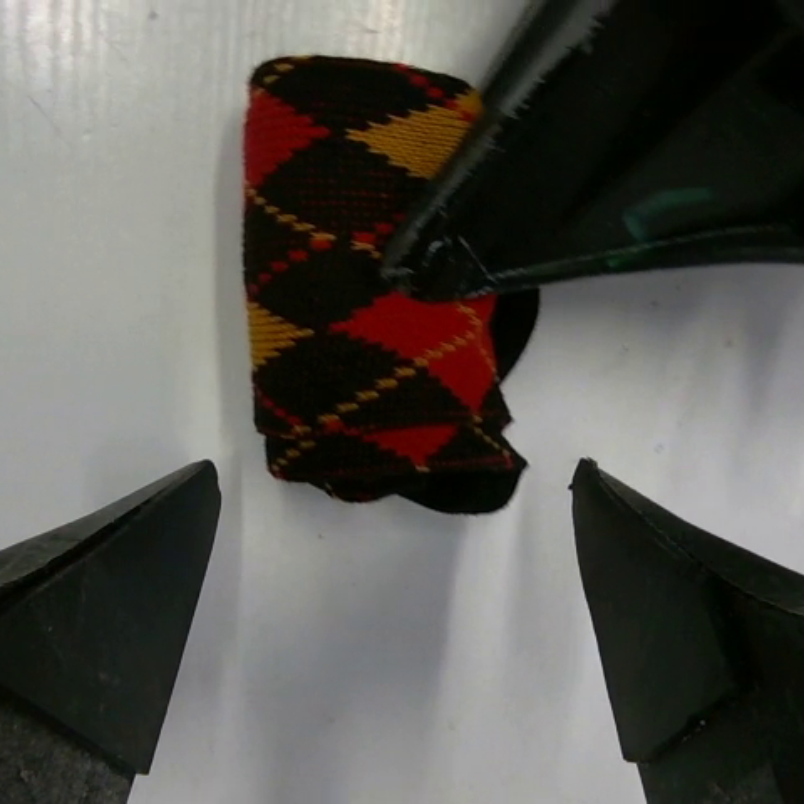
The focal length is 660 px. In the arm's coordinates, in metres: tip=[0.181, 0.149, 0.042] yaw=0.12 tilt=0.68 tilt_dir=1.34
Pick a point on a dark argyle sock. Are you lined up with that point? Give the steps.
Dark argyle sock: pixel (377, 397)
Going straight down, the gripper lands at: (392, 480)
Gap right in the picture: about -0.004 m
Gap up in the picture: about 0.021 m
Picture right, in the arm's axes = (cos(yaw), sin(yaw)) = (cos(0.12), sin(0.12)) = (0.993, 0.120)
Picture up, in the arm's axes = (-sin(yaw), cos(yaw)) = (-0.120, 0.993)
Move = gap right * picture right + gap up * picture up = -0.004 * (0.993, 0.120) + 0.021 * (-0.120, 0.993) = (-0.006, 0.020) m
New position = tip + move = (0.181, 0.149) + (-0.006, 0.020) = (0.175, 0.169) m
Distance to move = sqrt((-0.006)^2 + 0.020^2) = 0.021 m
Lined up (within 0.02 m)? 0.021 >= 0.02, so no
